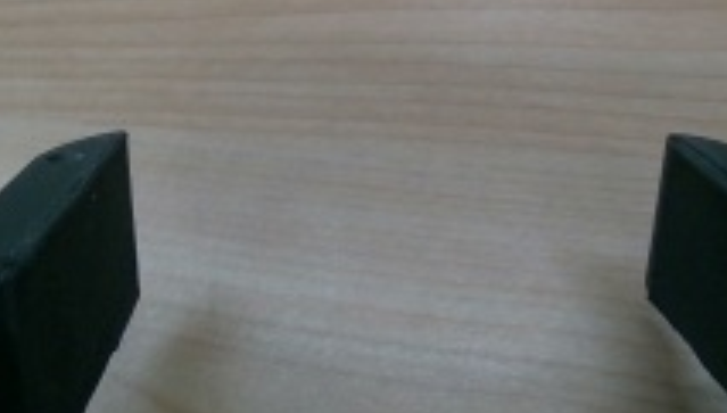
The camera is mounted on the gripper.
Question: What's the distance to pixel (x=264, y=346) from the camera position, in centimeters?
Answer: Roughly 11.2 centimeters from the viewpoint.

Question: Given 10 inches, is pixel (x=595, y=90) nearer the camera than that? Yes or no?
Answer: Yes

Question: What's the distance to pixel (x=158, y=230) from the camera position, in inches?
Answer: Roughly 4.8 inches from the viewpoint.

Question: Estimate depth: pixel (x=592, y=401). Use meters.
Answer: 0.106 meters from the camera.

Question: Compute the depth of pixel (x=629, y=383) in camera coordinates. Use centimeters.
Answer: Looks like 10.7 centimeters.

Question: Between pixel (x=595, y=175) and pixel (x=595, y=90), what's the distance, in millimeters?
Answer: Best guess: 17 millimeters.

